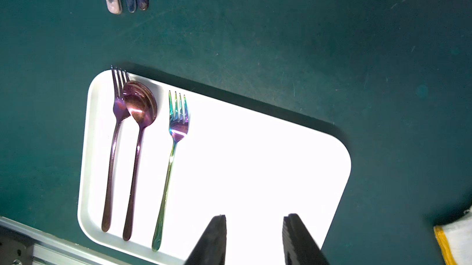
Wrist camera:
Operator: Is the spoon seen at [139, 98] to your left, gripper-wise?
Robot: Yes.
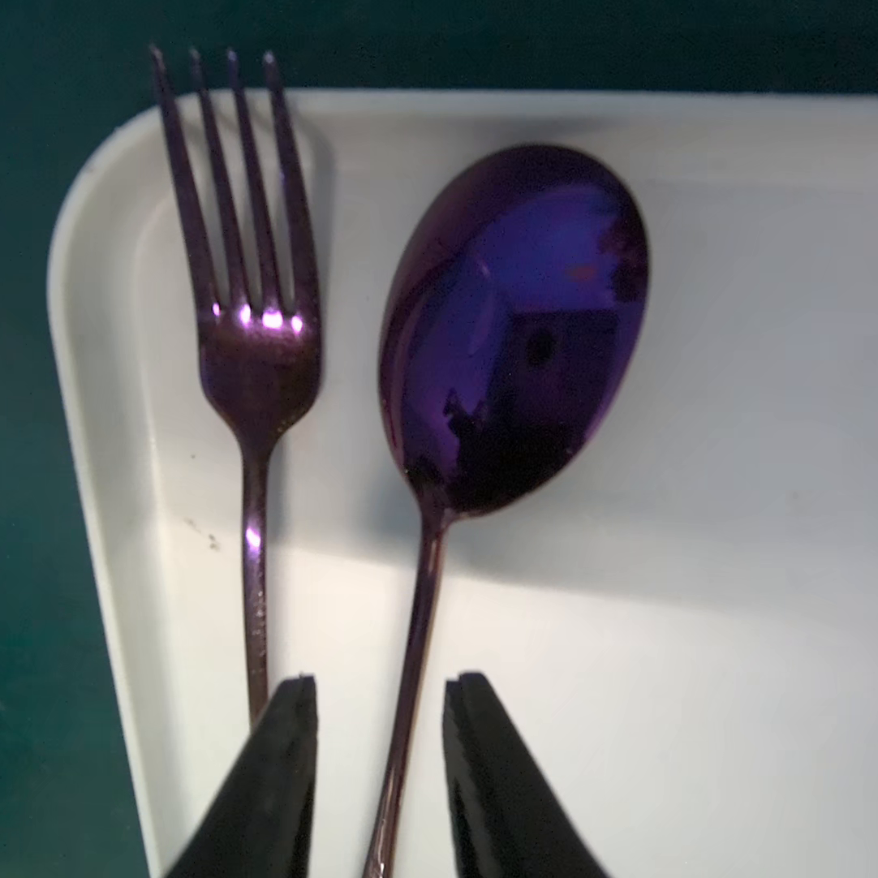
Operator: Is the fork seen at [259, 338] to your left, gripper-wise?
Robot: Yes.
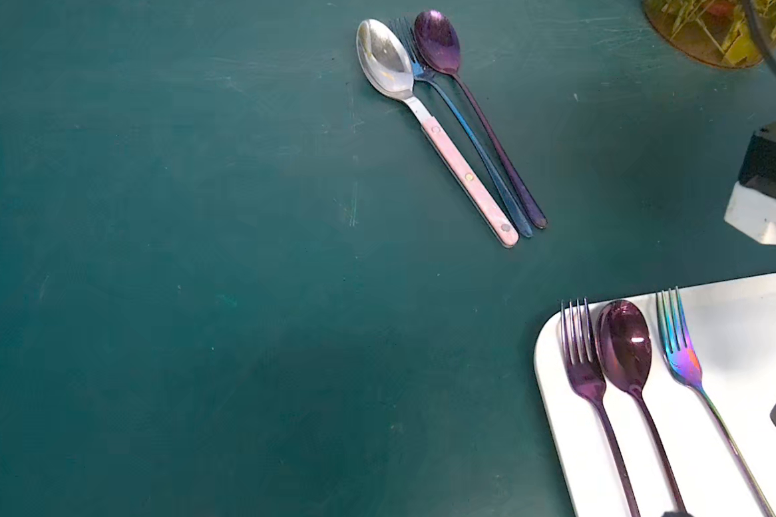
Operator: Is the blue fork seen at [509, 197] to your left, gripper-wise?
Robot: No.
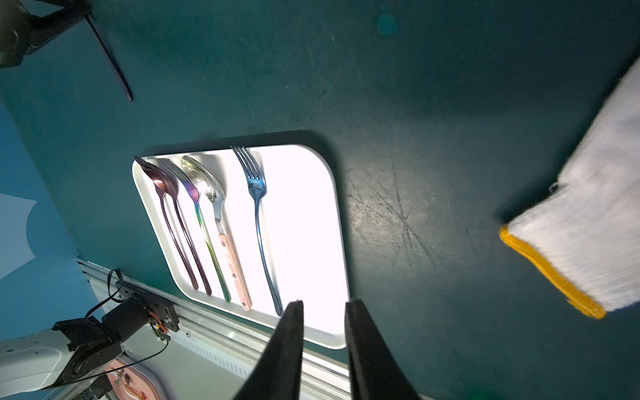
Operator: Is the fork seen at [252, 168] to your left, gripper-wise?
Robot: Yes.
